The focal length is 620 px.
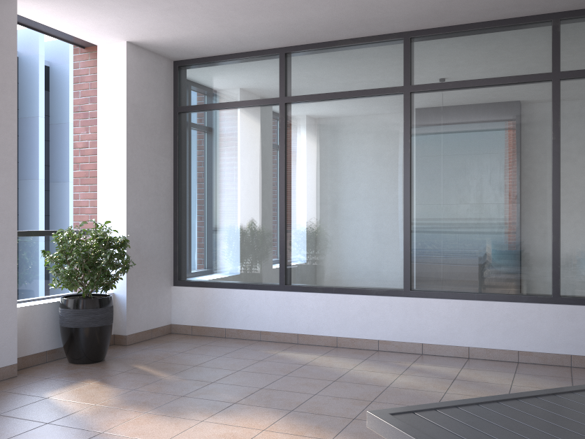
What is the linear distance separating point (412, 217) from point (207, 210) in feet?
7.04

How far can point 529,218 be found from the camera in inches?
206

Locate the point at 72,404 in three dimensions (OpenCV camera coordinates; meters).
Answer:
(-1.41, 1.19, 3.95)

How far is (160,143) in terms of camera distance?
639 cm

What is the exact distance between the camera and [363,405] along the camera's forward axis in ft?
12.9

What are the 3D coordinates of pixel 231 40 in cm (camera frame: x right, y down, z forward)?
(-58, -170, 588)

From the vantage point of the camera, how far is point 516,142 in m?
5.28

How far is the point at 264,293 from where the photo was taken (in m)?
6.13

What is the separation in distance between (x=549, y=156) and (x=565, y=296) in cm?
115

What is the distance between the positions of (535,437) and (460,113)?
12.8 feet

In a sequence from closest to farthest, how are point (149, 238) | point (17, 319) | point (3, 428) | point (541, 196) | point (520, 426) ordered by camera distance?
point (520, 426)
point (3, 428)
point (17, 319)
point (541, 196)
point (149, 238)

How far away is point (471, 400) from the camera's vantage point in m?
2.39

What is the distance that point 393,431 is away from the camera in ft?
6.82

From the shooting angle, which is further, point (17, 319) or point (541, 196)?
point (541, 196)

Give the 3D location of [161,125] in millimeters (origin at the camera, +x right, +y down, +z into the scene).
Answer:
(-1355, -974, 6412)

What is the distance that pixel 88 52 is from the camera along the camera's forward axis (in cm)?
607

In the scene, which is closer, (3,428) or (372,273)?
(3,428)

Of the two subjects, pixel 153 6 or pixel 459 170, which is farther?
pixel 459 170

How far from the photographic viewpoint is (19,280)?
202 inches

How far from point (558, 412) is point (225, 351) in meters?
3.73

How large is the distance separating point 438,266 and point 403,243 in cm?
37

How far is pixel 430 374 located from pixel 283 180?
7.71 feet

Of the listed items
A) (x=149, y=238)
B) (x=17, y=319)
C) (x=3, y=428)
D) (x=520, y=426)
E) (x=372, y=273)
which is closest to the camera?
(x=520, y=426)
